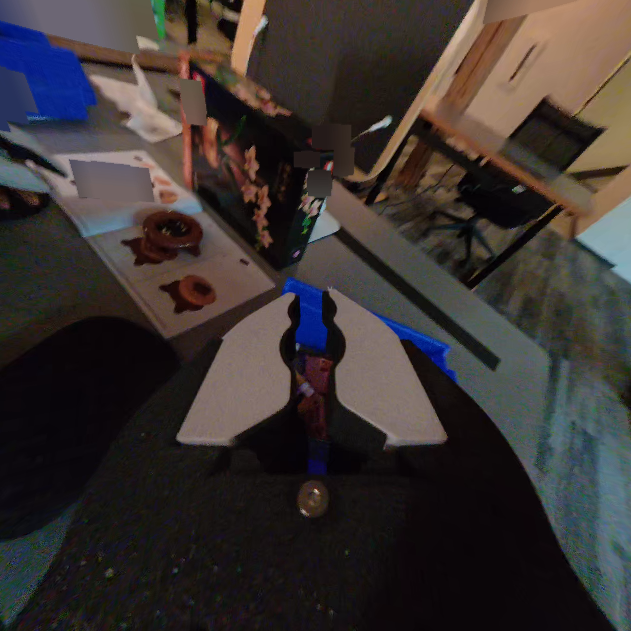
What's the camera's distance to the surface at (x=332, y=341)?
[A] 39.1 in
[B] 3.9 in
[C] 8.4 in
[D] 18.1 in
[B]

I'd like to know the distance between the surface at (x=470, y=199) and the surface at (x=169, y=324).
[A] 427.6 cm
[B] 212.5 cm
[B]

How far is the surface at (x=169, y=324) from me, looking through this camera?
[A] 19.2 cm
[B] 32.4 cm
[B]

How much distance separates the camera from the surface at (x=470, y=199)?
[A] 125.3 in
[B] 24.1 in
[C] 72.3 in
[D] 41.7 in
[C]

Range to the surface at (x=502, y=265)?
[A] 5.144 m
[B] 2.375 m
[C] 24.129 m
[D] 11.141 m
[B]

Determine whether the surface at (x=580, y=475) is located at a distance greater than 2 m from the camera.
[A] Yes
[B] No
[B]

